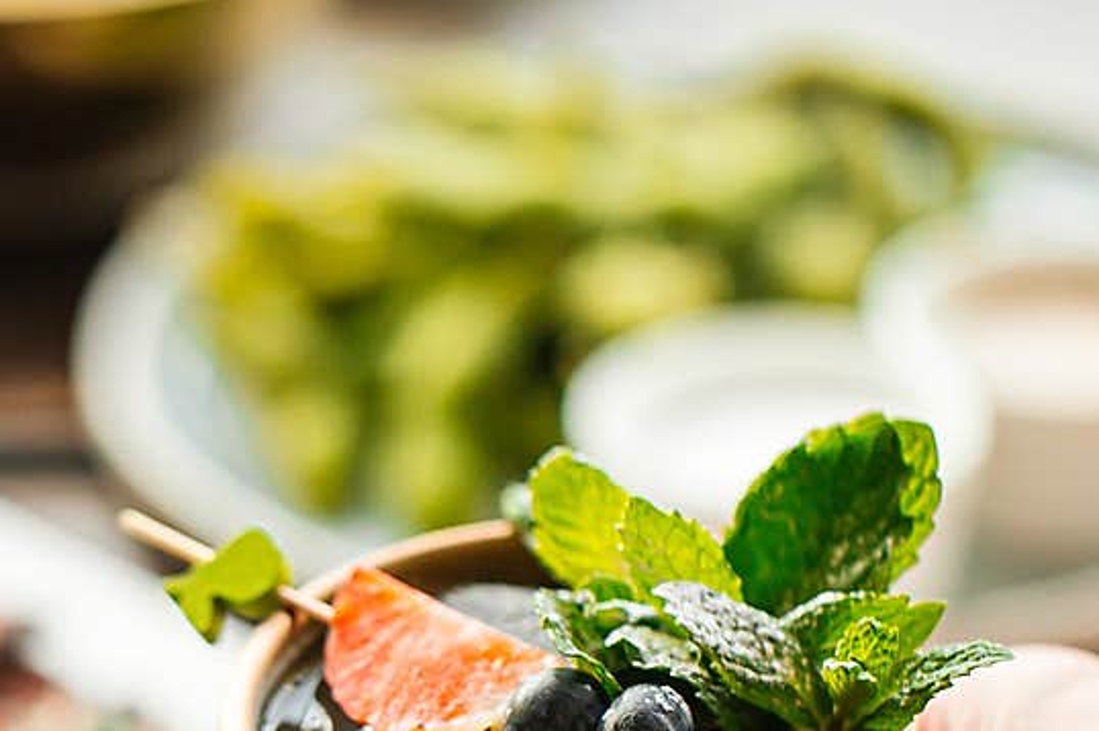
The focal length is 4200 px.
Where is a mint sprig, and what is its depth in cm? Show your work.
Location: (762, 587)
Edges: (538, 558), (1006, 654)
Span in pixels = sqrt((1006 - 538)^2 + (654 - 558)^2) = 478 px
Physical span ≈ 5.6 cm
Depth = focal length * physical span / span in pixels = 4200 * 5.6 / 478 = 49.2 cm
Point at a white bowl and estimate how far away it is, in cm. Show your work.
Location: (765, 403)
Edges: (568, 388), (989, 435)
Span in pixels = sqrt((989 - 568)^2 + (435 - 388)^2) = 424 px
Physical span ≈ 7.7 cm
Depth = focal length * physical span / span in pixels = 4200 * 7.7 / 424 = 76.3 cm
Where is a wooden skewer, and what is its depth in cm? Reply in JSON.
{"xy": [325, 615], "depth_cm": 49.8}
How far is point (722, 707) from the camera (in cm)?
48.3
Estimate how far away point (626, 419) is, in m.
0.757
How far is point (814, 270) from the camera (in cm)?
82.2
